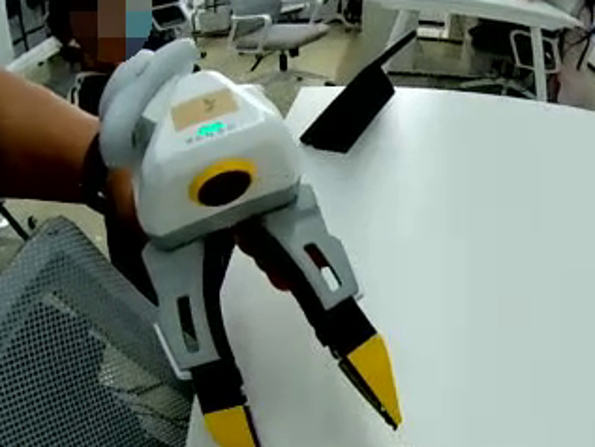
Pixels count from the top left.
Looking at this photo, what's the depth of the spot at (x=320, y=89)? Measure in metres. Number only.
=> 0.697
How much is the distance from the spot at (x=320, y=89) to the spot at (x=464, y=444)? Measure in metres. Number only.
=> 0.623
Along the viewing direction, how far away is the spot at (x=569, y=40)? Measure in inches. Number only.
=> 69.6
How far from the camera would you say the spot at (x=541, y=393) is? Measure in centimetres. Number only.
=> 23.3
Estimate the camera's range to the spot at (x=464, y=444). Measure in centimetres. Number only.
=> 22.0
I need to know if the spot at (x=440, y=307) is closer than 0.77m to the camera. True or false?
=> true
